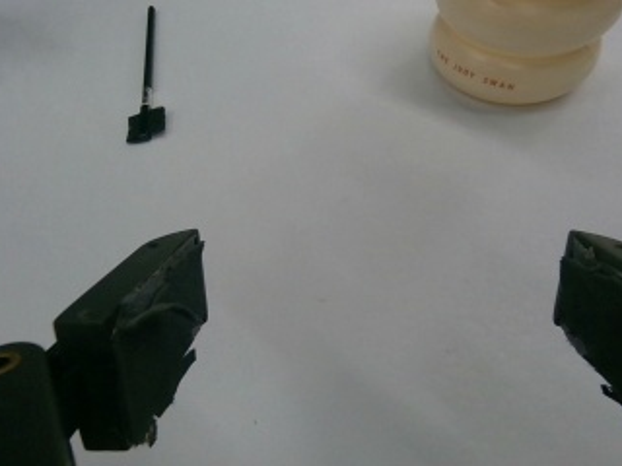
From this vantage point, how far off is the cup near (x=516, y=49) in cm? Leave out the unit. 21.8
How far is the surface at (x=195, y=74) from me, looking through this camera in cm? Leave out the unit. 30.5
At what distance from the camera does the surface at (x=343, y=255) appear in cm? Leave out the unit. 20.7
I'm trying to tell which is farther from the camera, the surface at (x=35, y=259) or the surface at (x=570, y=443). surface at (x=35, y=259)
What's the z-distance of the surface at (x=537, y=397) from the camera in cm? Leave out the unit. 16.0
